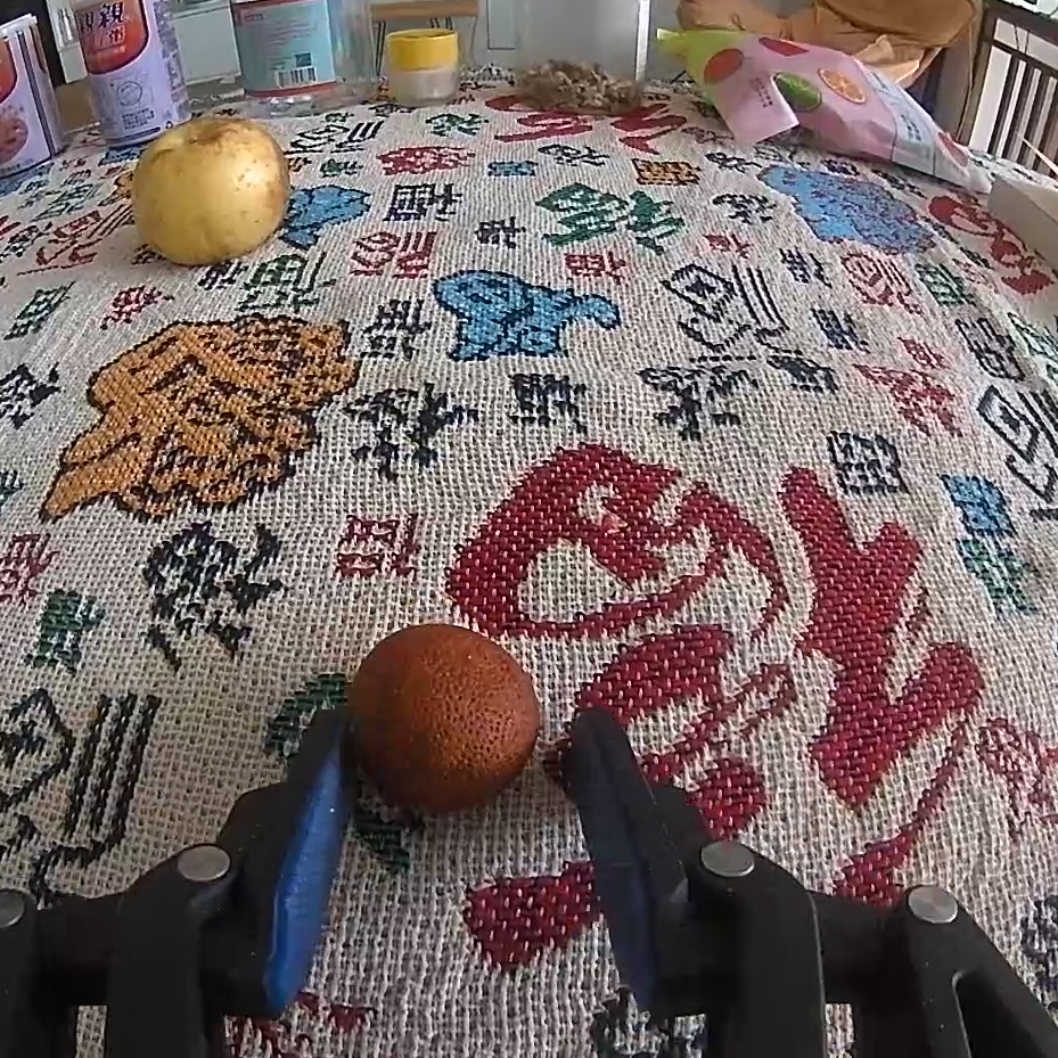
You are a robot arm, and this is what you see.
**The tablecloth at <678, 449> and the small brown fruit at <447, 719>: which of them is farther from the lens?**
tablecloth

